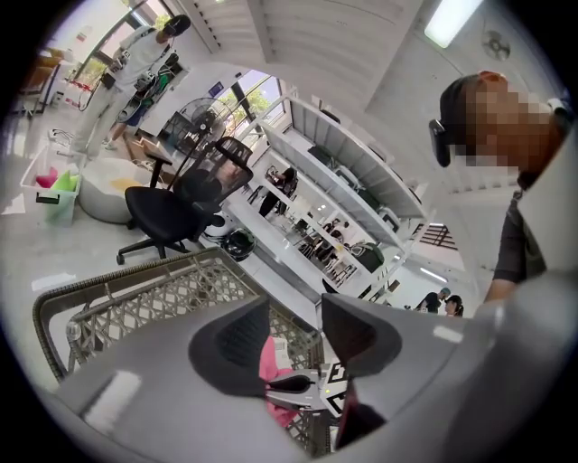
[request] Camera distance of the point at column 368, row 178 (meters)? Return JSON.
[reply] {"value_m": 1.45}
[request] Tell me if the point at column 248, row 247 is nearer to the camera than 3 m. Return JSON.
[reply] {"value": true}
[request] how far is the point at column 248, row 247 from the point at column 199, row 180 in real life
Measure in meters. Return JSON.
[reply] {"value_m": 0.85}
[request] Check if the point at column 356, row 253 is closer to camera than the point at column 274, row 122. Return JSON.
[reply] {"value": true}
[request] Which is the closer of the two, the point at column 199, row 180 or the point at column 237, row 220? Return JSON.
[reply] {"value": "point at column 199, row 180"}
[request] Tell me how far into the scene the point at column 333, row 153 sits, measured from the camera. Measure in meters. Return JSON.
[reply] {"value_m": 1.56}
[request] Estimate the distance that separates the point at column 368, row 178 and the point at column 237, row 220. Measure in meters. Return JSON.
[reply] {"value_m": 1.68}
